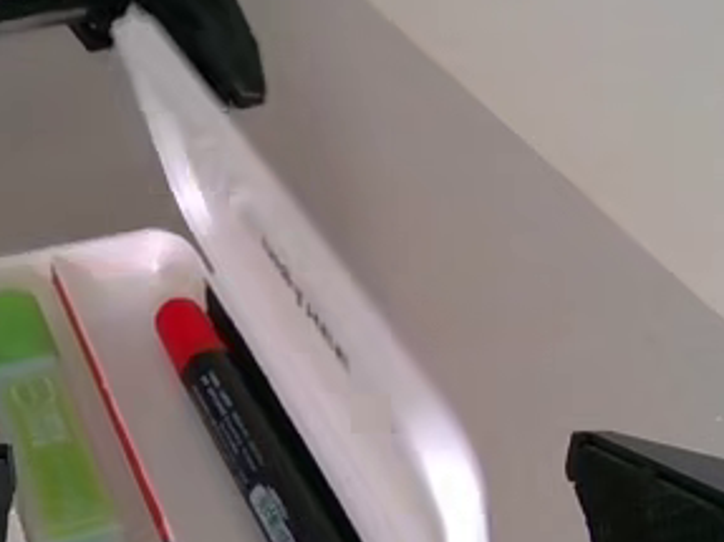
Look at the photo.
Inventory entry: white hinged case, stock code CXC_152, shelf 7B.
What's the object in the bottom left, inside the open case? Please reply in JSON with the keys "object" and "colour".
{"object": "highlighter", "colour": "green"}
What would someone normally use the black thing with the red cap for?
It is normally used for writing or drawing bold lines.
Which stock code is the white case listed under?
Stock code CXC_152
Can you tell how much farther the camera is from the red marker near x=256, y=460 than from the point at x=636, y=538? [mm]
178 mm, approximately.
what's the real distance the red marker near x=256, y=460 to the yellow-green marker near x=41, y=419
[mm]
Just about 67 mm.
Work out which of the point at x=46, y=505 and the point at x=417, y=49 is closer to the camera.
I'd say the point at x=46, y=505.
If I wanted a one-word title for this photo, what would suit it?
Stationery
